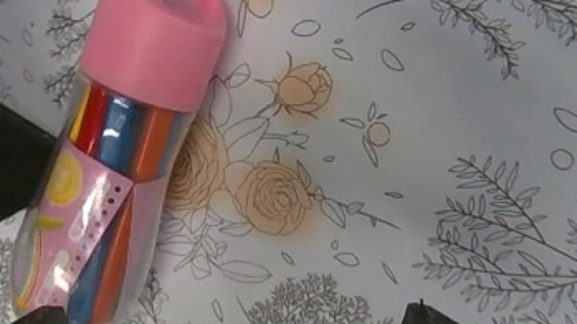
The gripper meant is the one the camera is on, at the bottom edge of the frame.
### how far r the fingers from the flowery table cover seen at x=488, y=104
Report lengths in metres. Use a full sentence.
Right now, the flowery table cover is 0.107 m from the gripper tips.

